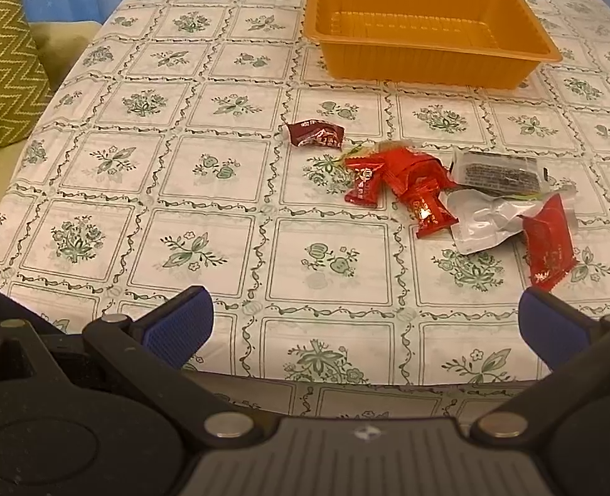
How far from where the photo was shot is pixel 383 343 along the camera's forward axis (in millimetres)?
298

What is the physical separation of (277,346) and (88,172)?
9.35 inches

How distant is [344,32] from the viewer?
534mm

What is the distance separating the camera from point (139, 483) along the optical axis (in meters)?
0.052

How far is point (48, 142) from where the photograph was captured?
1.353 feet

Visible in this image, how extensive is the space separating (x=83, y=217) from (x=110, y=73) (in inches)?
8.62

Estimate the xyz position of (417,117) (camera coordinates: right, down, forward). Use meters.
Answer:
(0.110, -0.127, 0.438)

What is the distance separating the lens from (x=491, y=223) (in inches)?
13.11

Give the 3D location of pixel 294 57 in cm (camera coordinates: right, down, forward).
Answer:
(-1.6, -21.5, 50.2)

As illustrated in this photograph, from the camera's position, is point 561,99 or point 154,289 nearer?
point 154,289

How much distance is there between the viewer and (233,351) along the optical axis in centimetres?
30.0

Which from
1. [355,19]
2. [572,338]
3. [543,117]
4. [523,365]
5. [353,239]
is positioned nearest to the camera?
[572,338]

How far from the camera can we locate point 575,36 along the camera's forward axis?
1.801 feet

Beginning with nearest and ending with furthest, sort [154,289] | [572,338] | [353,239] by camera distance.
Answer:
[572,338]
[154,289]
[353,239]

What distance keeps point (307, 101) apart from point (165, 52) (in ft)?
0.663

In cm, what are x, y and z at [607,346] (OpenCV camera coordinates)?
(5.8, 2.2, 7.7)

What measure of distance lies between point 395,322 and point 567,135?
0.292m

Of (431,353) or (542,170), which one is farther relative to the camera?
(542,170)

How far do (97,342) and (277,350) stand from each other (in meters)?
0.216

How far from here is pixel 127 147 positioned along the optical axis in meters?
0.411

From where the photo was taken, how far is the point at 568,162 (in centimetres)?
39.9

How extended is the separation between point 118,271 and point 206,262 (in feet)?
0.222

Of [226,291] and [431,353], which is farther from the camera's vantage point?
[226,291]
